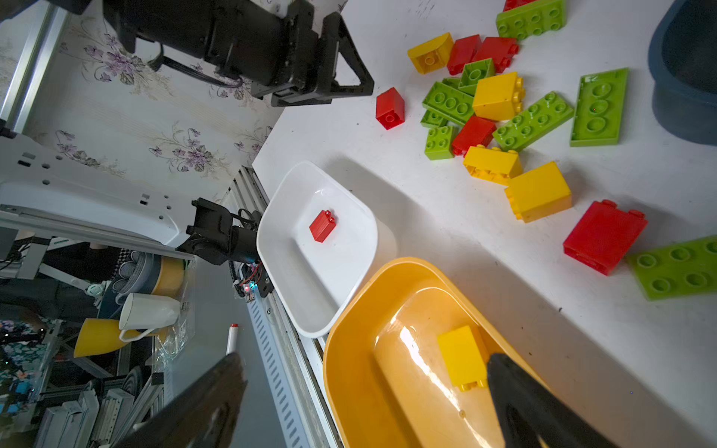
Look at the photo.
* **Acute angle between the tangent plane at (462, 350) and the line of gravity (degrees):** 88
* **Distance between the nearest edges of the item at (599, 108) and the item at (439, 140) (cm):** 10.9
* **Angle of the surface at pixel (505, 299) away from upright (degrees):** 90
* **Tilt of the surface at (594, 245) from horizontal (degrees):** 2
